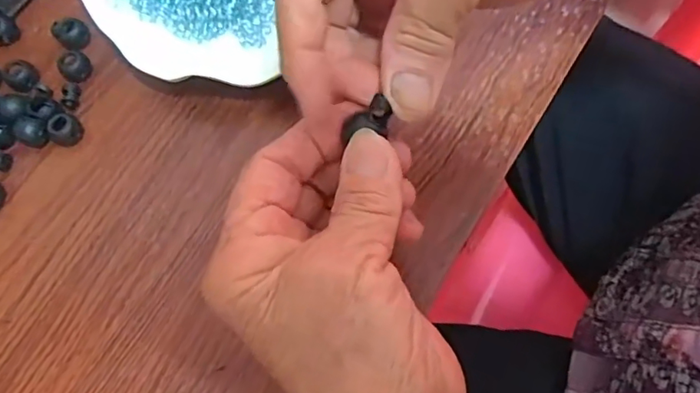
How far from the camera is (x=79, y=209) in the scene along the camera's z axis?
267 millimetres

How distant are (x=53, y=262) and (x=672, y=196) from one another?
0.387 m

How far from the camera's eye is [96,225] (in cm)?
26.3

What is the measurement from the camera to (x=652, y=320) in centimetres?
29.1

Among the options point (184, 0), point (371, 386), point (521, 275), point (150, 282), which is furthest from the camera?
point (521, 275)

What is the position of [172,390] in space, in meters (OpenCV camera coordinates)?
(-0.077, 0.084, 0.235)

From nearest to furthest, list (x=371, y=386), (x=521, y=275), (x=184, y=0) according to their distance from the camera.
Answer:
(x=371, y=386) < (x=184, y=0) < (x=521, y=275)

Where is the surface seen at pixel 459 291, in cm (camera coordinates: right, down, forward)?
(9.7, 8.4, 48.0)

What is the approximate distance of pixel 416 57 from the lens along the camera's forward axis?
181mm

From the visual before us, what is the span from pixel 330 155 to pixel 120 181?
13.2cm

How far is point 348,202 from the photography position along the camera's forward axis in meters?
0.175

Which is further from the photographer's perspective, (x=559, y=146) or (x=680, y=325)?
(x=559, y=146)

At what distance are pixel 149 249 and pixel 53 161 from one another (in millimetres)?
73

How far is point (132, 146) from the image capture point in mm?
279

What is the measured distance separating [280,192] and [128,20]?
6.39 inches

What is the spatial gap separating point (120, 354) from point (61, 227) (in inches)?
2.80

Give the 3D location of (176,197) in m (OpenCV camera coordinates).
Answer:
(-0.086, 0.001, 0.267)

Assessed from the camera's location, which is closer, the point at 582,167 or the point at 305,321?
the point at 305,321

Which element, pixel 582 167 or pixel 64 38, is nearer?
pixel 64 38

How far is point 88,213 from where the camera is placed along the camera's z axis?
0.266 meters

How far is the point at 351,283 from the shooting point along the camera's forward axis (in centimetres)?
14.9

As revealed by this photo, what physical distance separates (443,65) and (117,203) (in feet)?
0.576

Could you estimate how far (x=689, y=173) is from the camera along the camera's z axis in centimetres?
37.4
